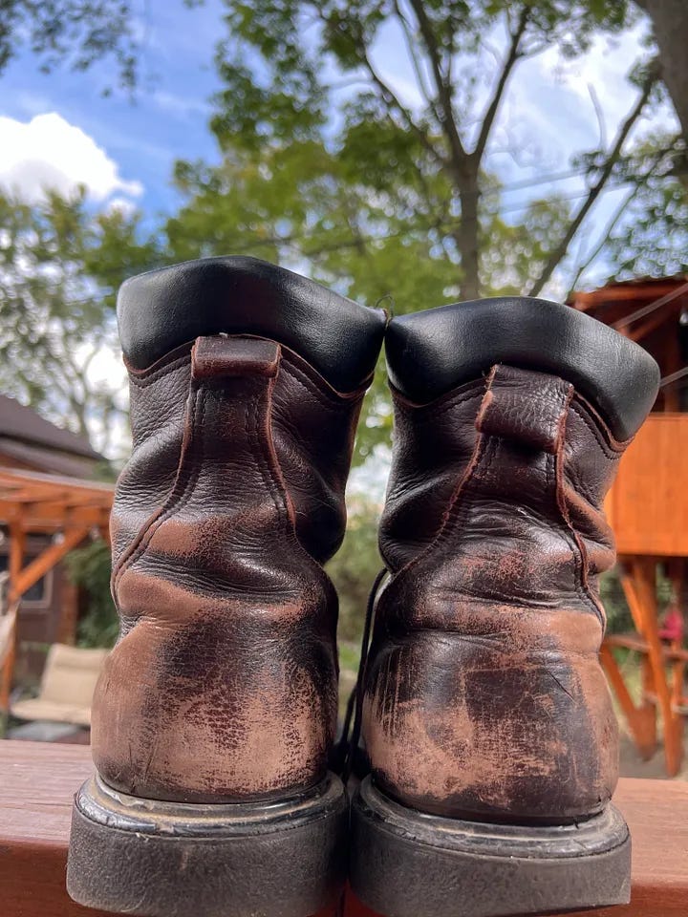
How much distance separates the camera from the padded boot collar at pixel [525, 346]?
11.9 inches, roughly.

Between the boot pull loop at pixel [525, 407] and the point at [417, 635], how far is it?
The distance is about 2.9 inches.

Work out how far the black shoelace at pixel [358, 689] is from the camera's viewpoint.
It's about 14.2 inches away.

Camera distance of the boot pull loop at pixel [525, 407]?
Depth: 11.8 inches.

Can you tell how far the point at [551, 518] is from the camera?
Somewhere near 12.1 inches.

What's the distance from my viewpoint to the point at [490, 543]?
12.0 inches, roughly.

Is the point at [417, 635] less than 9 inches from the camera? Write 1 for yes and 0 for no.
0

